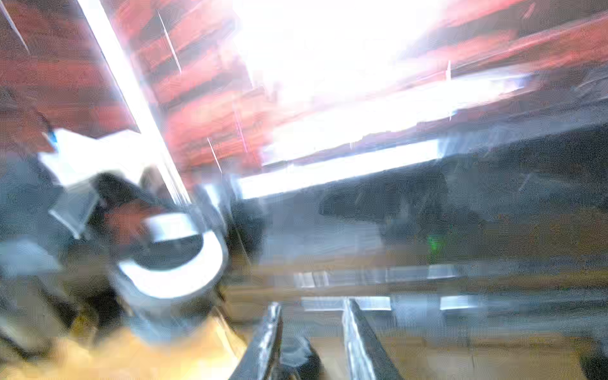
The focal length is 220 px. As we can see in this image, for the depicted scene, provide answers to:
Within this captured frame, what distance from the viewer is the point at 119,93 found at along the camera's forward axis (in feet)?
2.433

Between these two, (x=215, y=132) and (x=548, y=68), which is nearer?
(x=548, y=68)

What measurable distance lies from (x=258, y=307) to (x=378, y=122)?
1.479ft

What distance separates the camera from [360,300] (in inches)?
9.74

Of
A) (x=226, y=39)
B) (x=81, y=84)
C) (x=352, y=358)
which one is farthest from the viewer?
(x=81, y=84)

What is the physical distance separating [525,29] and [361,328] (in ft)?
1.913

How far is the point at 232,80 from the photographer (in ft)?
2.025

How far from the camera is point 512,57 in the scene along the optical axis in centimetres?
40.4

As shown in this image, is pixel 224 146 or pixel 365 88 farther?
pixel 224 146

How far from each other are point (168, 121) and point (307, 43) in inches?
21.53

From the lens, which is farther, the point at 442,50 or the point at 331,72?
the point at 331,72

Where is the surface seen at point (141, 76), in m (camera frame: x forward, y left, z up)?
(0.722, 0.545, 0.356)

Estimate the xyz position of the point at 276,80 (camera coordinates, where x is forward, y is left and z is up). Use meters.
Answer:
(0.575, 0.074, 0.272)

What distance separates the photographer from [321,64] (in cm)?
52.3

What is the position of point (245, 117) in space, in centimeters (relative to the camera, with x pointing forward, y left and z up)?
(64.5, 17.6, 20.3)

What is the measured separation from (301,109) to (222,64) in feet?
0.854

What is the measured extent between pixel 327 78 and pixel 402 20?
0.184 metres

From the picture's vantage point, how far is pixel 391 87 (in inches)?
19.21

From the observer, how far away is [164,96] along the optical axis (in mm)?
719

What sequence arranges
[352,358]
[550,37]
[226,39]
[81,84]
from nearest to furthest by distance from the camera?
[352,358]
[550,37]
[226,39]
[81,84]

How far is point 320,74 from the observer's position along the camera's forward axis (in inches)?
20.94

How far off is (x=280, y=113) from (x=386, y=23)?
1.011 feet

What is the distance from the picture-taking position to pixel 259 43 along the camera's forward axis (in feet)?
1.823
